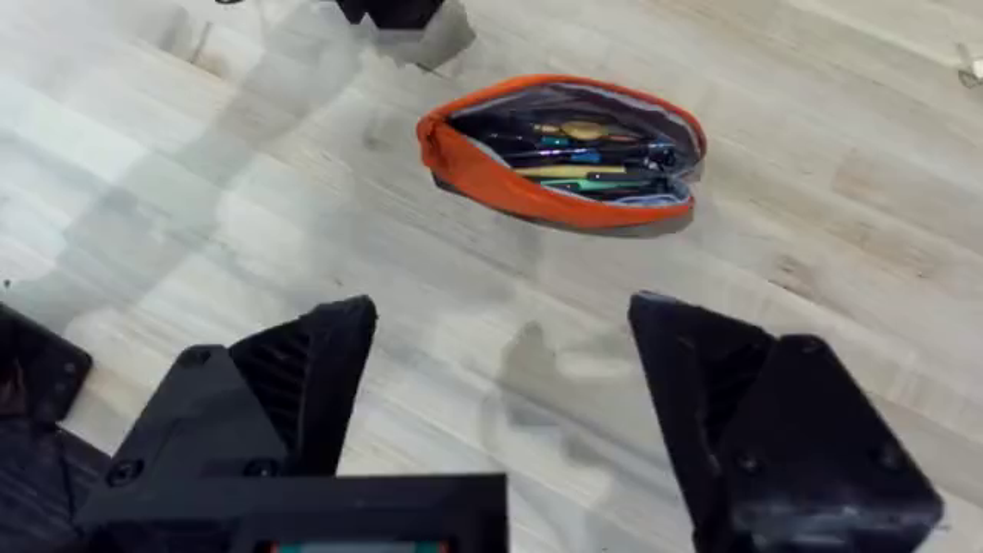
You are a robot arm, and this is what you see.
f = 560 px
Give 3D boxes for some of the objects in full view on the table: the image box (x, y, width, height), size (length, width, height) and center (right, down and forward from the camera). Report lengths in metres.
1. orange pencil case: [416, 75, 291, 154], [0.211, 0.095, 0.099], [0.054, -0.090, 0.443] m

